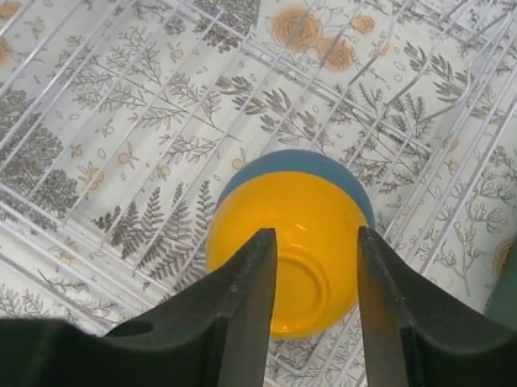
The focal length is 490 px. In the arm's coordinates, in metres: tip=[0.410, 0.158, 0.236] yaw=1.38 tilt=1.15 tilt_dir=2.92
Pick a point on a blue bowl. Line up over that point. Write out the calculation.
Blue bowl: at (296, 168)
Going straight down, the gripper lands at: (304, 272)
Gap right in the picture ≈ -0.005 m
Gap up in the picture ≈ 0.069 m
Picture right, in the arm's axes = (cos(yaw), sin(yaw)) = (cos(1.38), sin(1.38)) = (0.190, 0.982)
Picture up, in the arm's axes = (-sin(yaw), cos(yaw)) = (-0.982, 0.190)
Move = gap right * picture right + gap up * picture up = -0.005 * (0.190, 0.982) + 0.069 * (-0.982, 0.190) = (-0.069, 0.008) m
Goal = tip + move = (0.410, 0.158) + (-0.069, 0.008) = (0.341, 0.166) m
Length of the move = sqrt((-0.069)^2 + 0.008^2) = 0.069 m
Lined up to begin with (within 0.02 m)? 0.069 >= 0.02, so no
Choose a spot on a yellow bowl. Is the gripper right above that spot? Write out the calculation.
Yellow bowl: at (296, 252)
Going straight down, the gripper lands at: (304, 272)
Gap right in the picture ≈ -0.005 m
Gap up in the picture ≈ 0.011 m
Picture right, in the arm's axes = (cos(yaw), sin(yaw)) = (cos(1.38), sin(1.38)) = (0.190, 0.982)
Picture up, in the arm's axes = (-sin(yaw), cos(yaw)) = (-0.982, 0.190)
Move = gap right * picture right + gap up * picture up = -0.005 * (0.190, 0.982) + 0.011 * (-0.982, 0.190) = (-0.012, -0.003) m
Goal = tip + move = (0.410, 0.158) + (-0.012, -0.003) = (0.398, 0.155) m
Length of the move = sqrt((-0.012)^2 + (-0.003)^2) = 0.012 m
Lined up (within 0.02 m)? 0.012 < 0.02, so yes
